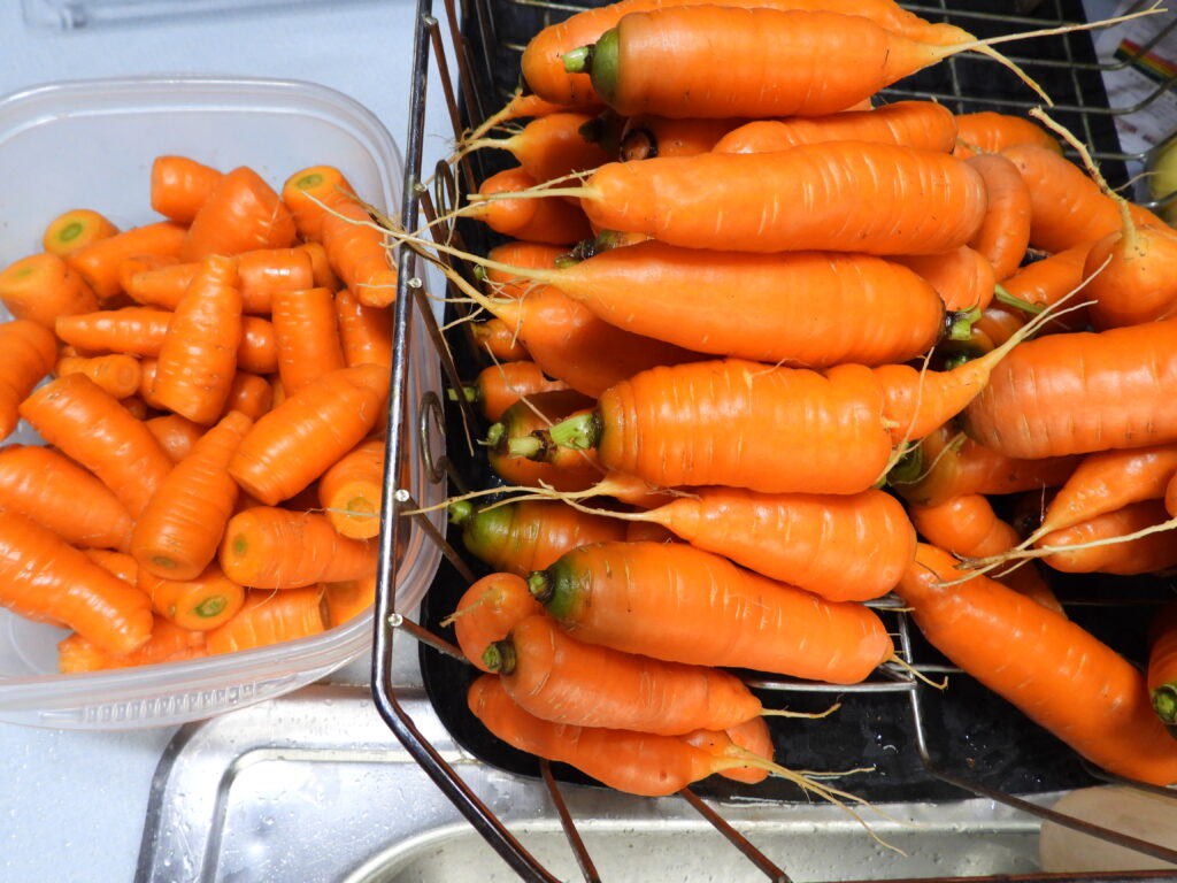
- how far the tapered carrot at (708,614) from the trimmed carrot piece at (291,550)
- ~19.0 cm
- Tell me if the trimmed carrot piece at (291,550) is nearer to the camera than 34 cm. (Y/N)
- N
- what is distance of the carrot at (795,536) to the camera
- ~39.9 cm
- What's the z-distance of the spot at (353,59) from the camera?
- ~64.4 cm
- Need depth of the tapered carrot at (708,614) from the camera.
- ~39.7 cm
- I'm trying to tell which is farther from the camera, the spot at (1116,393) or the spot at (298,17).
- the spot at (298,17)
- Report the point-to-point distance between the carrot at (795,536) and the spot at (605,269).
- ~12.3 cm
